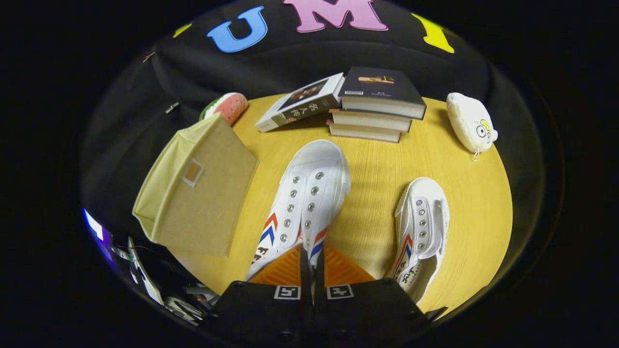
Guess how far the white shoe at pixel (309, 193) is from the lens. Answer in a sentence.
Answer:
The scene depth at the white shoe at pixel (309, 193) is 152mm.
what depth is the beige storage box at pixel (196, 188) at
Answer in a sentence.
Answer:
The beige storage box at pixel (196, 188) sits 202mm from the camera.
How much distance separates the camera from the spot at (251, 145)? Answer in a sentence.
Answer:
The spot at (251, 145) is at a depth of 445mm.
